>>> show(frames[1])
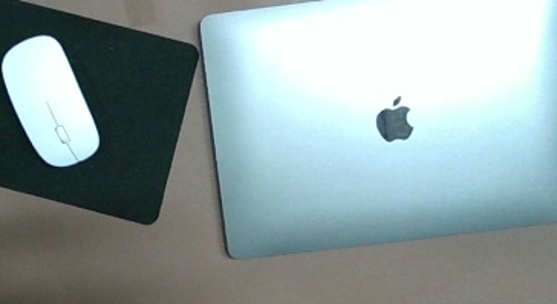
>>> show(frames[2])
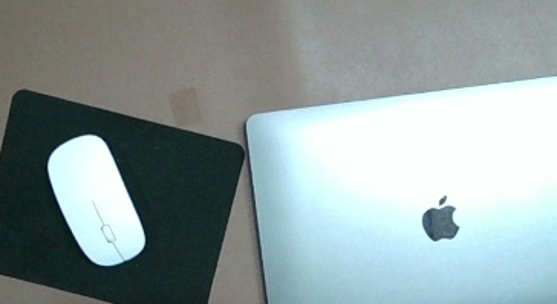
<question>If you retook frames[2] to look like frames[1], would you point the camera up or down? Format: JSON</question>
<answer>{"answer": "down"}</answer>
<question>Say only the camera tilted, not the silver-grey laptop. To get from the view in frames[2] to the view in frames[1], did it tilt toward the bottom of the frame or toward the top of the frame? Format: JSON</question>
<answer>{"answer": "toward the bottom of the frame"}</answer>
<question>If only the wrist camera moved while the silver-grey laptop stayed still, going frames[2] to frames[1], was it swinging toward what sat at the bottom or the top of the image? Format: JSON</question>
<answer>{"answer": "the bottom"}</answer>
